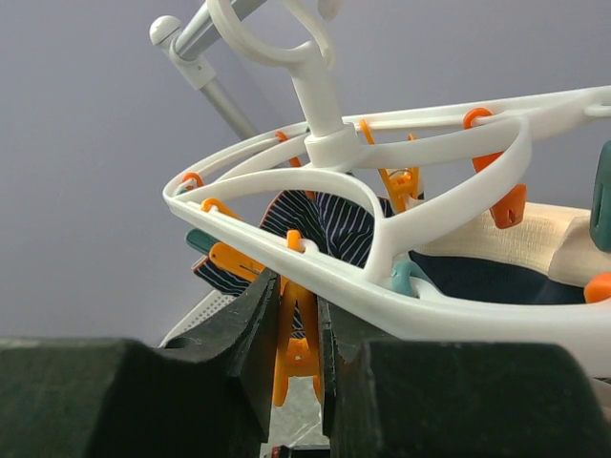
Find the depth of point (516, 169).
Approx. 12.9cm
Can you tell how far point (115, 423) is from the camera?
Approx. 3.2cm
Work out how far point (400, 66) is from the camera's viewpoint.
Approx. 51.6cm
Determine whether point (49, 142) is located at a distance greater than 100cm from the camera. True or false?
False
